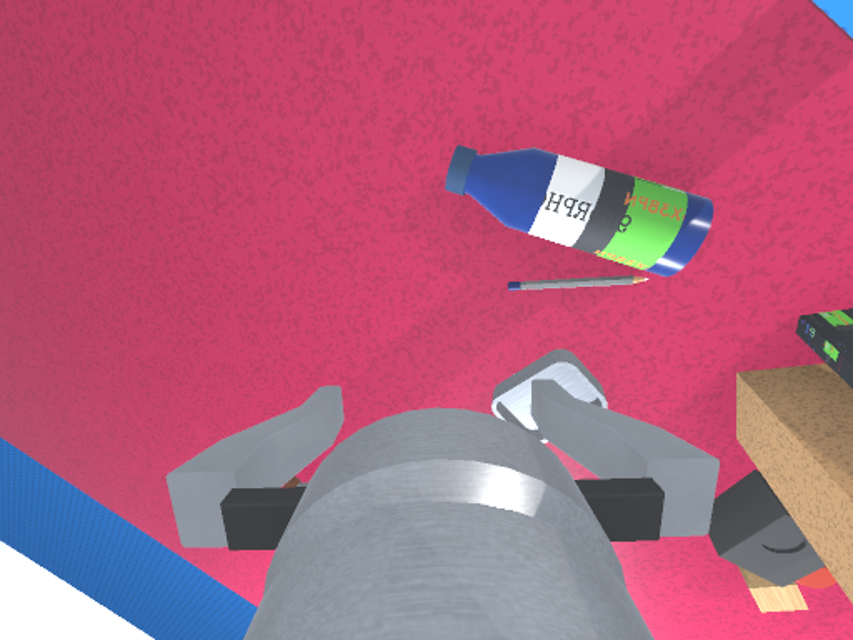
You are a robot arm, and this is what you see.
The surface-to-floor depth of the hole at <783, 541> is 0.4cm.
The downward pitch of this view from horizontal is 61 degrees.
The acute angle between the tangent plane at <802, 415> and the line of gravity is 0 degrees.
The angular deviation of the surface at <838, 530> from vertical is 0 degrees.
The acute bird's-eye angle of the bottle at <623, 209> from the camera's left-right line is 15 degrees.
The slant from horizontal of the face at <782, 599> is 0 degrees.
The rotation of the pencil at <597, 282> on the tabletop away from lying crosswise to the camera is 9 degrees.
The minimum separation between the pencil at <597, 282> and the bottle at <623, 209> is 1.6cm.
